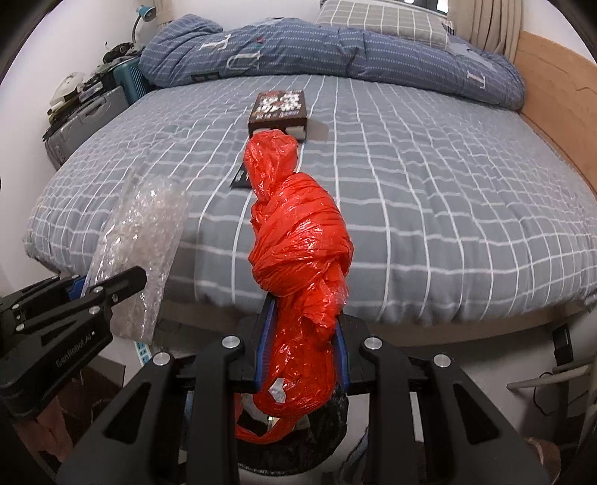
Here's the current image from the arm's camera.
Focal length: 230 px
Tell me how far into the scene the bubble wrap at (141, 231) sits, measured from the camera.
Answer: 0.143 m
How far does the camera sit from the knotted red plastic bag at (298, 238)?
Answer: 0.103 m
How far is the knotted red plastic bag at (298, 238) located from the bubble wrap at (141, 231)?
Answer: 0.128 m
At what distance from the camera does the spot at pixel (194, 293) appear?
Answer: 0.220 m
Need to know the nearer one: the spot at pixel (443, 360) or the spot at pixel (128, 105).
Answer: the spot at pixel (443, 360)
